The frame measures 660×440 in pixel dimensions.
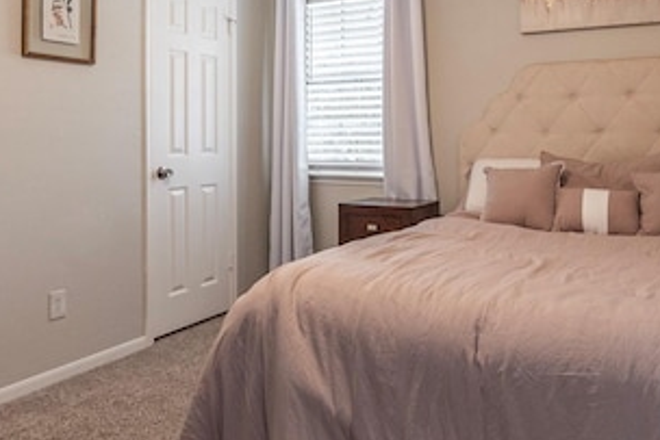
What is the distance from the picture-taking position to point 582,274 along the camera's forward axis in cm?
176

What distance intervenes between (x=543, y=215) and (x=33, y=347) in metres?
2.44

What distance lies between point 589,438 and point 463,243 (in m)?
1.03

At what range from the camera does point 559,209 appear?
268 centimetres

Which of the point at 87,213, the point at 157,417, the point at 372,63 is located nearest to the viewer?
the point at 157,417

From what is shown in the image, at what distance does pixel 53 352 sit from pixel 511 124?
2665mm

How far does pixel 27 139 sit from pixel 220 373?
1.76 meters

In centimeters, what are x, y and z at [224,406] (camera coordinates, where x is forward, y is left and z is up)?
(176, 28, -50)

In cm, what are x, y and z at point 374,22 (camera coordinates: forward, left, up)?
(392, -31, 133)

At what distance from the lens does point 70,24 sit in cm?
294

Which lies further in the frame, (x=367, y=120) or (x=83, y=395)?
(x=367, y=120)

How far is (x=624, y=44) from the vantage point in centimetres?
315

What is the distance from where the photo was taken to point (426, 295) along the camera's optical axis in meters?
1.57

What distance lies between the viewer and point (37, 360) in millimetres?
3032

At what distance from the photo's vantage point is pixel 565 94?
3258 millimetres

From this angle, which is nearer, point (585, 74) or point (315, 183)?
point (585, 74)

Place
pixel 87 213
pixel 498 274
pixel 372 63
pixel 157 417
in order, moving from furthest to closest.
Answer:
1. pixel 372 63
2. pixel 87 213
3. pixel 157 417
4. pixel 498 274

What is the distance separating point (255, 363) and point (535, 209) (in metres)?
1.59

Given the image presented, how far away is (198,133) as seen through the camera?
378cm

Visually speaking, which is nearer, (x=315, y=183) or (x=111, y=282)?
(x=111, y=282)

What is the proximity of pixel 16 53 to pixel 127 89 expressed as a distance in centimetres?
62

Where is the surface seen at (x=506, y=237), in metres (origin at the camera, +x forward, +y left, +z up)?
(2.47, -0.73, -0.06)

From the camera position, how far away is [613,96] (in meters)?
3.13
